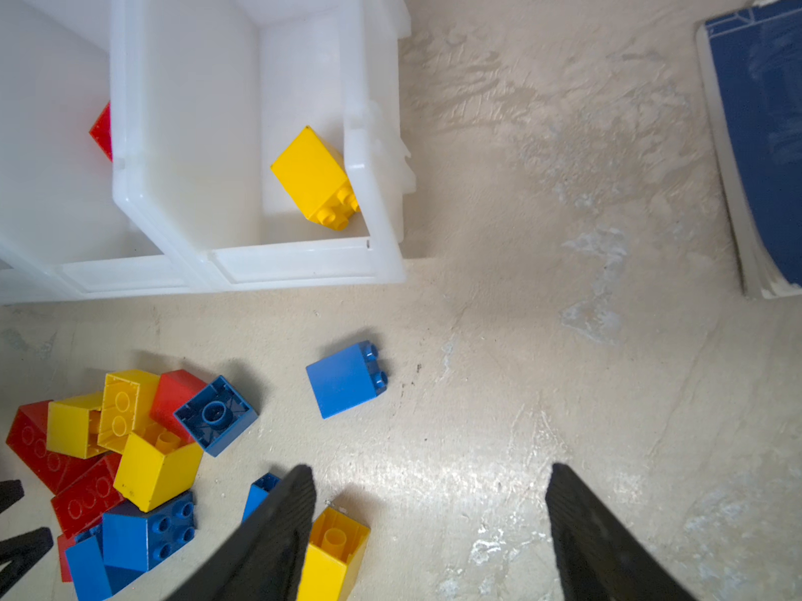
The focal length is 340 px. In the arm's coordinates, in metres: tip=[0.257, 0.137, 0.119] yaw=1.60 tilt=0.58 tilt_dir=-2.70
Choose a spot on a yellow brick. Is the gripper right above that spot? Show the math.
Yellow brick: at (73, 414)
Going straight down, the gripper lands at: (475, 400)
Error right in the picture ≈ -0.274 m
Error up in the picture ≈ -0.015 m
Picture right, in the arm's axes = (cos(yaw), sin(yaw)) = (cos(1.60), sin(1.60)) = (-0.029, 1.000)
Picture up, in the arm's axes = (-sin(yaw), cos(yaw)) = (-1.000, -0.029)
Move = error right × picture right + error up × picture up = -0.274 × (-0.029, 1.000) + (-0.015) × (-1.000, -0.029) = (0.023, -0.274) m
New position = tip + move = (0.257, 0.137) + (0.023, -0.274) = (0.280, -0.137) m
Length of the move = √(0.023² + (-0.274)²) = 0.275 m
Lined up (within 0.02 m)? 0.275 ≥ 0.02, so no
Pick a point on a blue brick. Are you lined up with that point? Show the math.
Blue brick: at (217, 414)
Going straight down, the gripper lands at: (475, 400)
Error right in the picture ≈ -0.170 m
Error up in the picture ≈ -0.014 m
Picture right, in the arm's axes = (cos(yaw), sin(yaw)) = (cos(1.60), sin(1.60)) = (-0.029, 1.000)
Picture up, in the arm's axes = (-sin(yaw), cos(yaw)) = (-1.000, -0.029)
Move = error right × picture right + error up × picture up = -0.170 × (-0.029, 1.000) + (-0.014) × (-1.000, -0.029) = (0.019, -0.170) m
New position = tip + move = (0.257, 0.137) + (0.019, -0.170) = (0.276, -0.033) m
Length of the move = √(0.019² + (-0.170)²) = 0.171 m
Lined up (within 0.02 m)? 0.171 ≥ 0.02, so no
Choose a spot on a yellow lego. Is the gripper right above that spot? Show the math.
Yellow lego: at (308, 168)
Going straight down, the gripper lands at: (475, 400)
Error right in the picture ≈ -0.085 m
Error up in the picture ≈ 0.123 m
Picture right, in the arm's axes = (cos(yaw), sin(yaw)) = (cos(1.60), sin(1.60)) = (-0.029, 1.000)
Picture up, in the arm's axes = (-sin(yaw), cos(yaw)) = (-1.000, -0.029)
Move = error right × picture right + error up × picture up = -0.085 × (-0.029, 1.000) + 0.123 × (-1.000, -0.029) = (-0.121, -0.089) m
New position = tip + move = (0.257, 0.137) + (-0.121, -0.089) = (0.136, 0.048) m
Length of the move = √((-0.121)² + (-0.089)²) = 0.150 m
Lined up (within 0.02 m)? 0.150 ≥ 0.02, so no
